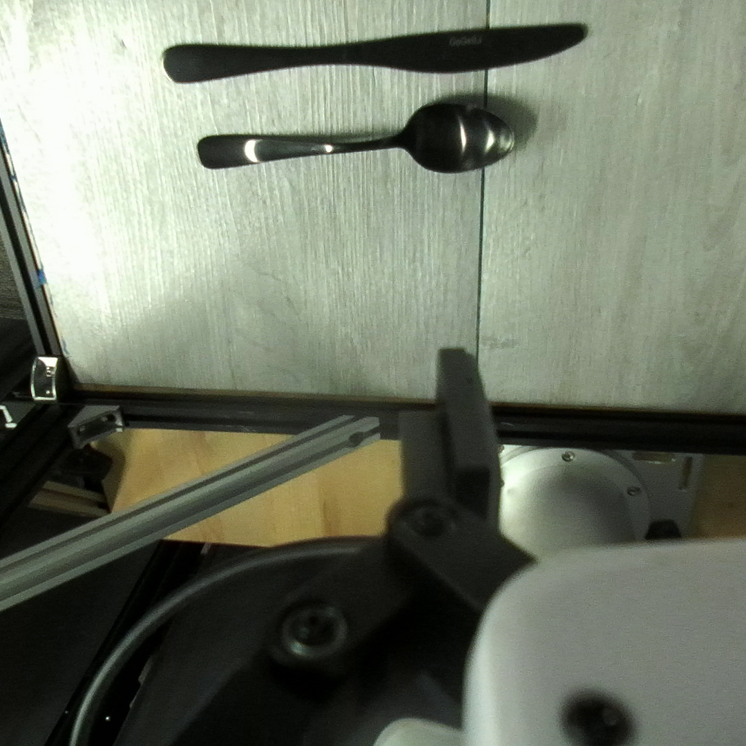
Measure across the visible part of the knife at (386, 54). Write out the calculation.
Real span: about 23.6 cm
Opposite edges: (165, 66), (574, 45)
Span in the image = sqrt((574 - 165)^2 + (66 - 45)^2) = 410 px
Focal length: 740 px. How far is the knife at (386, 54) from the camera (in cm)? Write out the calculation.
Distance from the camera = focal length * real span / span in the image = 740 * 23.6 / 410 = 42.6 cm
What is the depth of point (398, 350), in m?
0.521
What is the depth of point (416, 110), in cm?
43.0
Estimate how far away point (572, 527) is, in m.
0.469
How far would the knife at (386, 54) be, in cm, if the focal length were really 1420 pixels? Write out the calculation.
Distance from the camera = focal length * real span / span in the image = 1420 * 23.6 / 410 = 81.7 cm
